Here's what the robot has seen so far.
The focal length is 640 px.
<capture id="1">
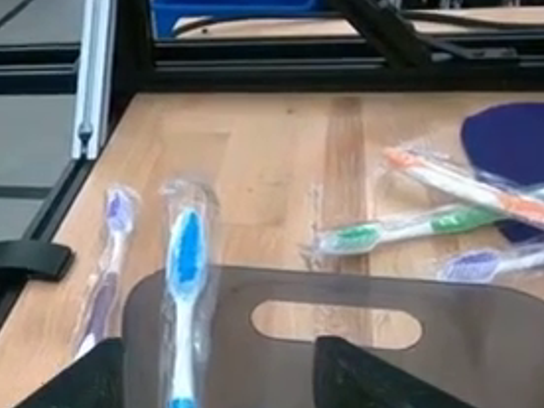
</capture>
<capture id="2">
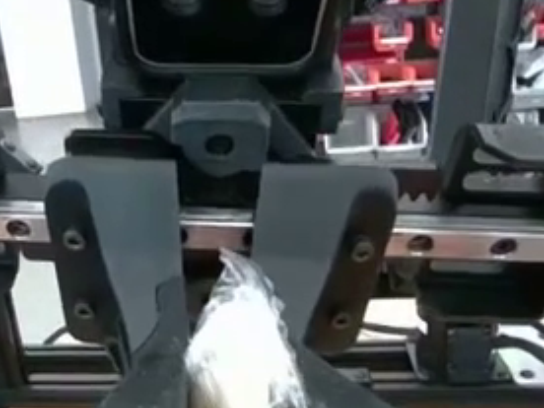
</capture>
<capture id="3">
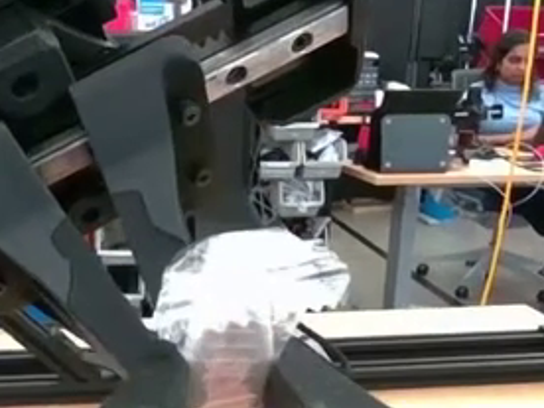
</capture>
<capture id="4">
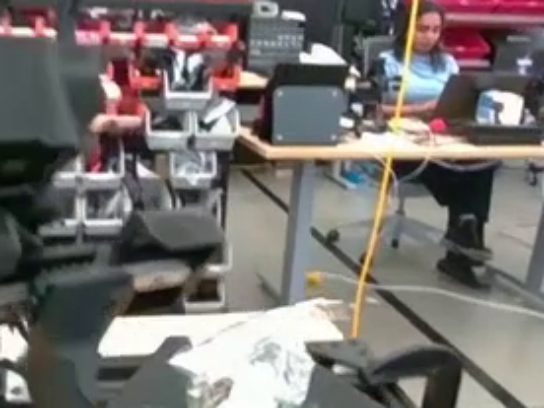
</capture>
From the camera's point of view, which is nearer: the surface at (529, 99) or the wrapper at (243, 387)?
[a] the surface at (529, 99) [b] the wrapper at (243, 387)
b
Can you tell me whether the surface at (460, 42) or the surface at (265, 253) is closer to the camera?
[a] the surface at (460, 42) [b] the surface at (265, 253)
b
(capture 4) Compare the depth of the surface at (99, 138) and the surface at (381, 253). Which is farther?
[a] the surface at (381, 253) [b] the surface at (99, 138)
a
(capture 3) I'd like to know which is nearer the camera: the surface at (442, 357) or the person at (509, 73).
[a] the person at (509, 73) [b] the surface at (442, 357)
b
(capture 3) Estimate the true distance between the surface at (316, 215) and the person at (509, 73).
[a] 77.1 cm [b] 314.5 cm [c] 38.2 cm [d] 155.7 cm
d
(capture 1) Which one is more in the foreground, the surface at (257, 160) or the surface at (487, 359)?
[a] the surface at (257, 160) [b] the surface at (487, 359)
b
